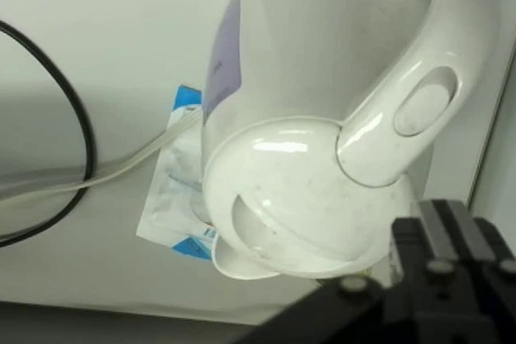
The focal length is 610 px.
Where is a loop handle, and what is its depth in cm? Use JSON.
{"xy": [461, 3], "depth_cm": 25.1}
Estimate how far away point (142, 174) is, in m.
0.59
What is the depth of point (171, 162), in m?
0.57
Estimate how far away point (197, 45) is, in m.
0.50
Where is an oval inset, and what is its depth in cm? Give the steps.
Pixel: (425, 108)
Opposite edges: (397, 132), (453, 76)
Size in the image = sqrt((453 - 397)^2 + (132 - 76)^2) = 79 px
Actual size: about 3.3 cm
Depth = focal length * actual size / size in the image = 610 * 3.3 / 79 = 25.5 cm
